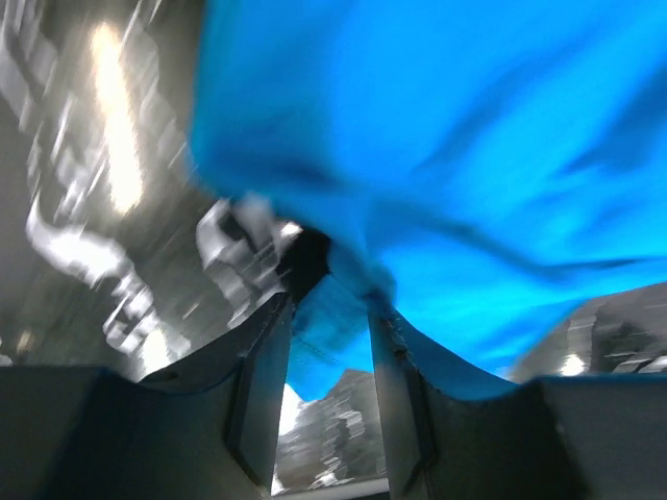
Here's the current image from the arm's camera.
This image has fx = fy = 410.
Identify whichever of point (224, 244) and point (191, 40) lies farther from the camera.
Looks like point (224, 244).

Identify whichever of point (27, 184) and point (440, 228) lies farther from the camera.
Looks like point (440, 228).

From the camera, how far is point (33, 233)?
Depth: 0.14 meters.

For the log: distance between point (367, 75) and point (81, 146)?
Best guess: 0.09 meters.

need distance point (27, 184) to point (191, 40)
Somewhere around 0.07 meters.

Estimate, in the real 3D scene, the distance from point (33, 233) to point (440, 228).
About 0.15 meters.

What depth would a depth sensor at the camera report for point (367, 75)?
The camera is 0.13 meters from point (367, 75).

